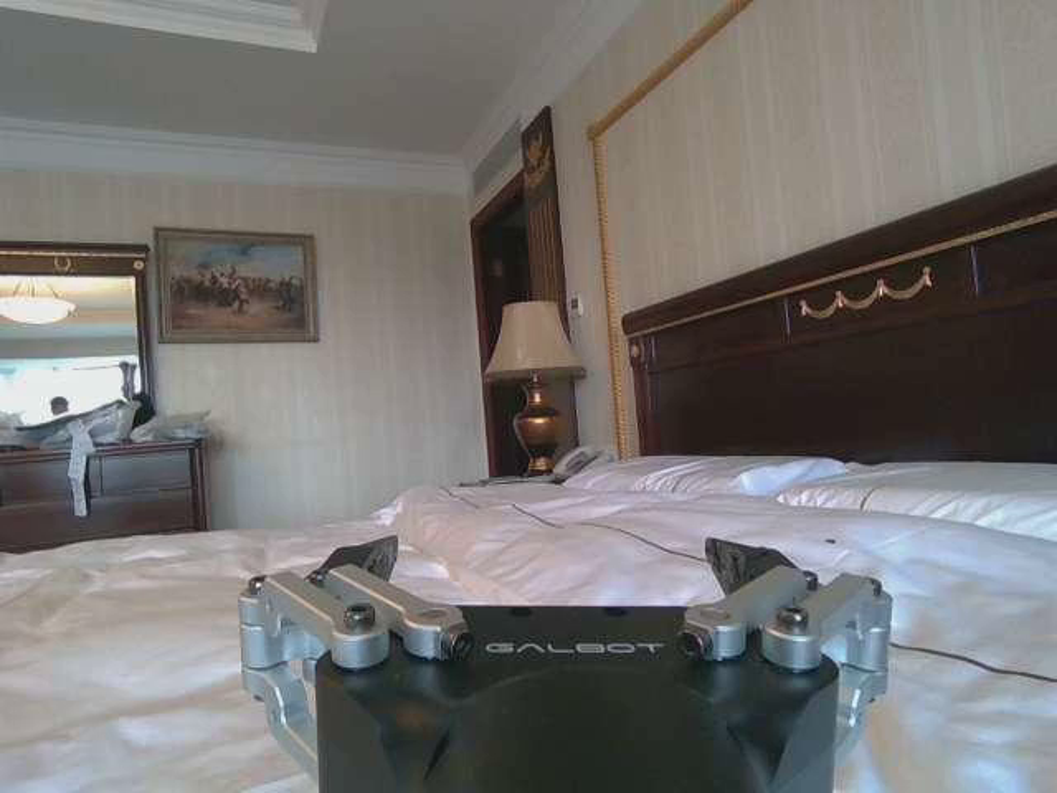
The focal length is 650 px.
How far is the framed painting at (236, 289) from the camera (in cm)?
361.4
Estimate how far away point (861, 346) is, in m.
1.49
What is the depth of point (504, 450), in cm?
391.7
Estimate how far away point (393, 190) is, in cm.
392.5
